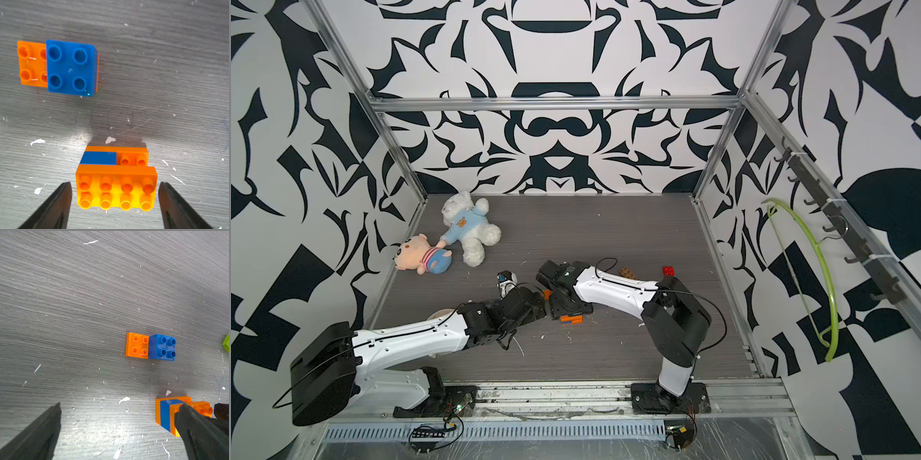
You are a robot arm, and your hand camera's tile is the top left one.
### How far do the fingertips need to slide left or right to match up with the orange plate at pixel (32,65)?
left: 7.1 cm

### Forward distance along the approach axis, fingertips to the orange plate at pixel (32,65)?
approx. 4.5 cm

